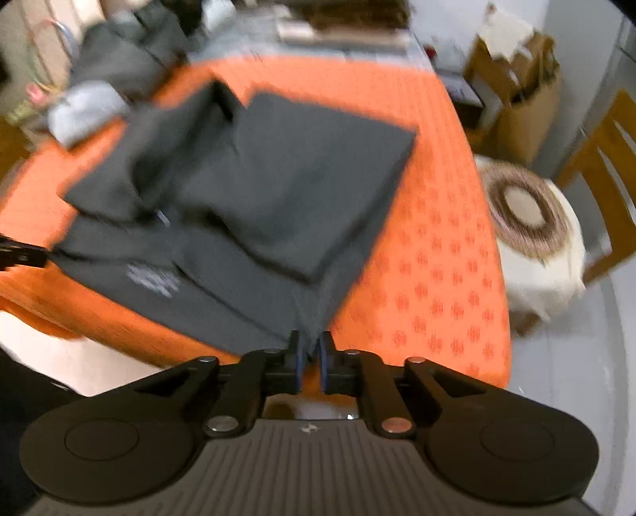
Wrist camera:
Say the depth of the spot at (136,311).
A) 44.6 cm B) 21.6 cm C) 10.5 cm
B)
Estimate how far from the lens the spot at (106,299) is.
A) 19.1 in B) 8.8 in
B)
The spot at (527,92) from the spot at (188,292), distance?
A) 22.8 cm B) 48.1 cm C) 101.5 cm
C)
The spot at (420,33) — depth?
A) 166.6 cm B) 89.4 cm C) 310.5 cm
B)
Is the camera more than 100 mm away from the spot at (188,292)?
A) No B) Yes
B)
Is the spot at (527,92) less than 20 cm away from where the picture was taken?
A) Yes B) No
B)
